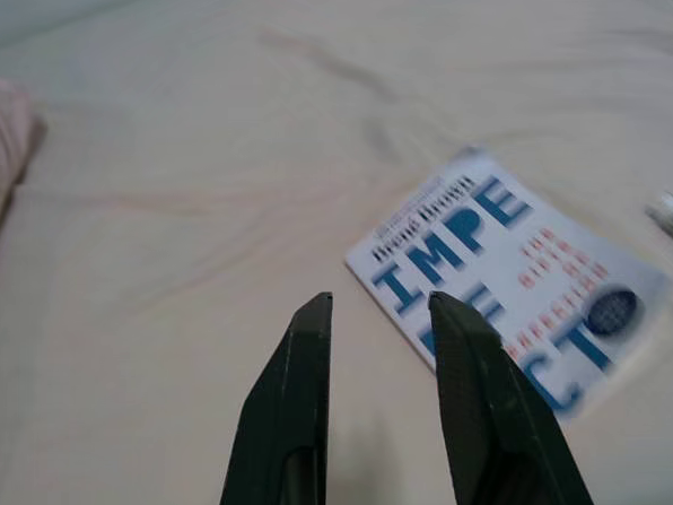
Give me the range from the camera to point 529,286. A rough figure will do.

about 31 cm

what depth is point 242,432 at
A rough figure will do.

about 7 cm

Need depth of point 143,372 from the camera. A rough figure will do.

about 38 cm

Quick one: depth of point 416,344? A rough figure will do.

about 33 cm

